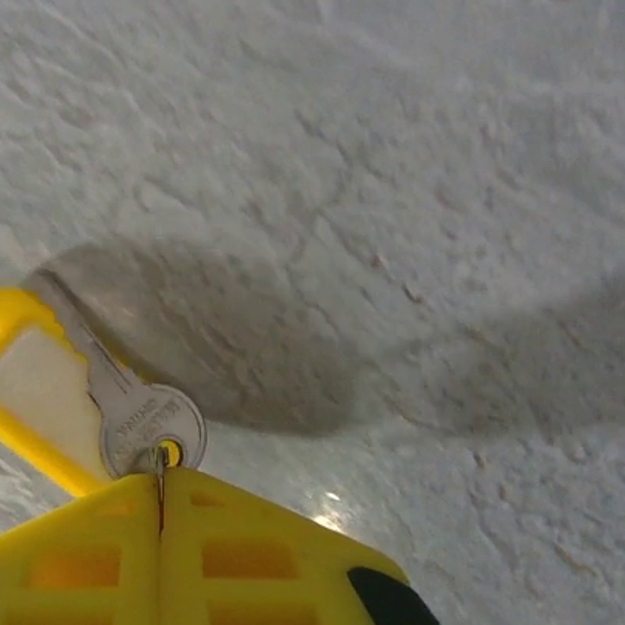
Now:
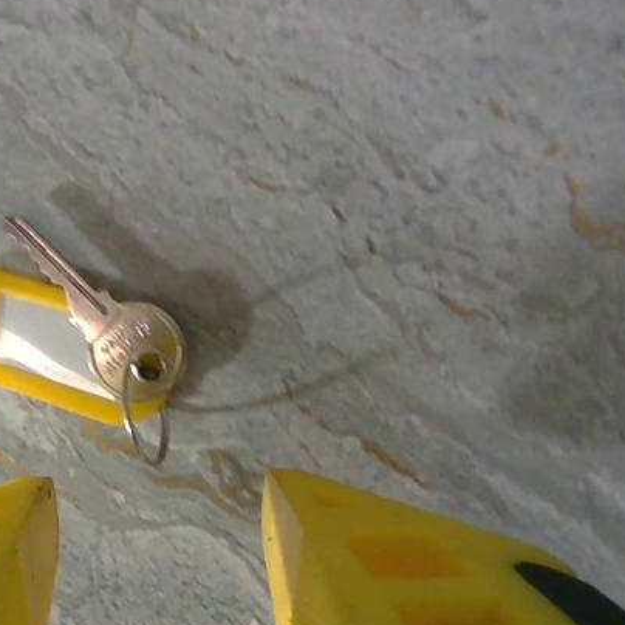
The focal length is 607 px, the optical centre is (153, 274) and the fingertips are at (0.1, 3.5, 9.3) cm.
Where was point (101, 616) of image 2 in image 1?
out of view
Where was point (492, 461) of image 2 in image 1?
out of view
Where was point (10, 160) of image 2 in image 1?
[137, 333]
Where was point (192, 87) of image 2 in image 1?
[358, 311]
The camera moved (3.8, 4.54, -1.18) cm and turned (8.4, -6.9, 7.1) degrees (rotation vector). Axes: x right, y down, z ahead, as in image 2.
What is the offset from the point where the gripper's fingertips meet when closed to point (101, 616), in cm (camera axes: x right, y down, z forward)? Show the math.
Match in image 1: out of view, so can't triangulate
Depth by eye: about 12.2 cm
Right of the camera = (x - centre x) * depth / focal length = (101 - 153) * 12.2 / 607 = -1.0 cm
Down from the camera = (y - centre y) * depth / focal length = (616 - 274) * 12.2 / 607 = 6.9 cm
Offset = (right, down, depth) - fingertips = (-1.0, 6.9, 12.2) - (0.1, 3.5, 9.3) = (-1.1, 3.4, 2.9) cm
Between the fingers? no
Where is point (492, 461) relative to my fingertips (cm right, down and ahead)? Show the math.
Match in image 1: out of view, so can't triangulate
Depth by eye: about 9.5 cm
Right of the camera = (x - centre x) * depth / focal length = (492 - 153) * 9.5 / 607 = 5.3 cm
Down from the camera = (y - centre y) * depth / focal length = (461 - 274) * 9.5 / 607 = 2.9 cm
Offset = (right, down, depth) - fingertips = (5.3, 2.9, 9.5) - (0.1, 3.5, 9.3) = (5.2, -0.6, 0.2) cm
Between the fingers? no
